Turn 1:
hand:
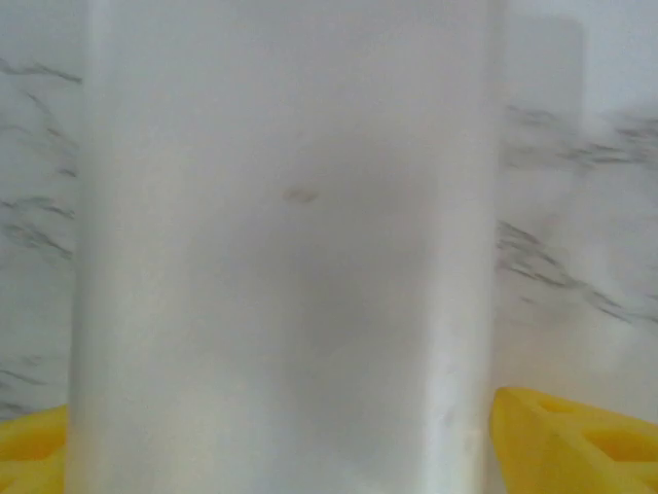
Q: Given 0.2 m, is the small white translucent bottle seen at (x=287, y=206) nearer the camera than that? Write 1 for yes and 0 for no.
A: 1
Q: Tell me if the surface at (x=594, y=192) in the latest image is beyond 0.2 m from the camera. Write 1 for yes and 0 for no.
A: 0
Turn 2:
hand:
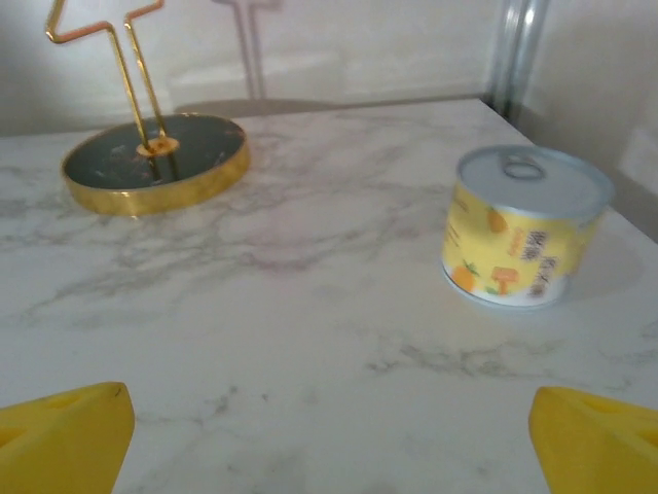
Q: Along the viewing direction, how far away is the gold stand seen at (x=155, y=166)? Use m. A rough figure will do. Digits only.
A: 0.32
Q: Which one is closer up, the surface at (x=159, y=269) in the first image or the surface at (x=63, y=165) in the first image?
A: surface at (x=159, y=269) in the first image
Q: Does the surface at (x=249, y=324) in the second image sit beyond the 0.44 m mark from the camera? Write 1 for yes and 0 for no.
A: 0
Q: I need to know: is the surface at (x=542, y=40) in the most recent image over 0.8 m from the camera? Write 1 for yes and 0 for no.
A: 0
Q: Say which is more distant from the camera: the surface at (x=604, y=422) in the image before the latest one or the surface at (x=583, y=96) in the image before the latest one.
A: surface at (x=583, y=96) in the image before the latest one
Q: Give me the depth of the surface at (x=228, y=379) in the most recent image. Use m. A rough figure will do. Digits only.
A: 0.19
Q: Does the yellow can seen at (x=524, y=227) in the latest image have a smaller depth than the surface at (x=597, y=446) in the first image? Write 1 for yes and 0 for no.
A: 0
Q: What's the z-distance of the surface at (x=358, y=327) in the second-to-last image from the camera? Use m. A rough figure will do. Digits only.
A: 0.09
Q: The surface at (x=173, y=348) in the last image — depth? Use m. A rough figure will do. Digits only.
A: 0.21
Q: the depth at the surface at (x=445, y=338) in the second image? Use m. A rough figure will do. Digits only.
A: 0.20
